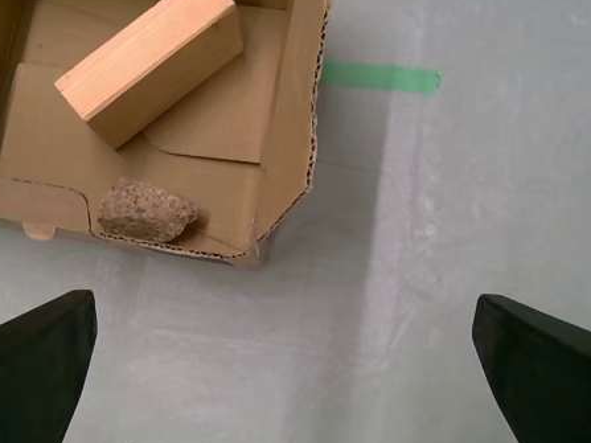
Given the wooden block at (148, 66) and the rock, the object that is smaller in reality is the rock.
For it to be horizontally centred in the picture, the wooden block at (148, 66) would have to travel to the right.
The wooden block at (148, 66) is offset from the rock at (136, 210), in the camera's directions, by 1 cm to the right, 9 cm up and 2 cm back.
